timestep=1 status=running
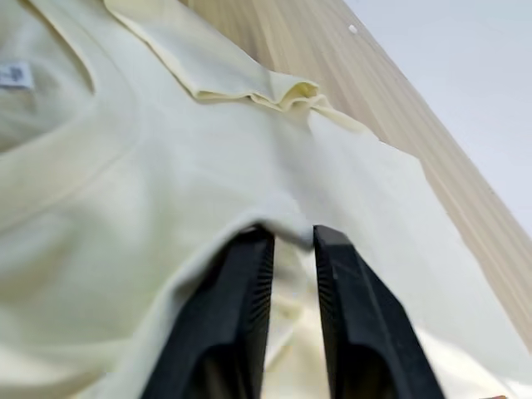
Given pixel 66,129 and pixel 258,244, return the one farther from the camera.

Pixel 66,129

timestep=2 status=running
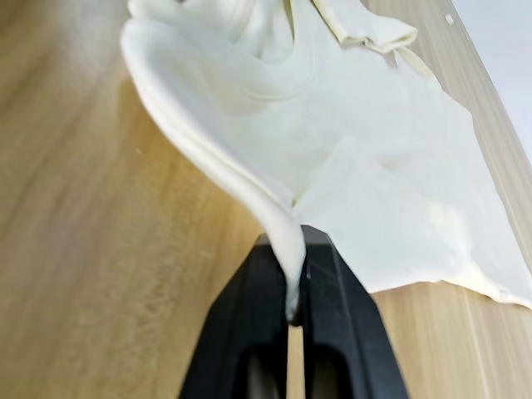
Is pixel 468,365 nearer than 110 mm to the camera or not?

No

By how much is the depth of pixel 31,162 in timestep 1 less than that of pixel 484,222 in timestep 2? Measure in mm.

166 mm

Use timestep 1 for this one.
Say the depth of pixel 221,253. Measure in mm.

71 mm

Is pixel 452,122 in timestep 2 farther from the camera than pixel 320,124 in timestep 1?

Yes

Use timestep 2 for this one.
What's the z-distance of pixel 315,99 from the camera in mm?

208 mm

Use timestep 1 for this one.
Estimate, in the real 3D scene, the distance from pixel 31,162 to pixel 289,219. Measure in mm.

128 mm

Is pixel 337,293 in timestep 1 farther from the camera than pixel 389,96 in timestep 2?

No

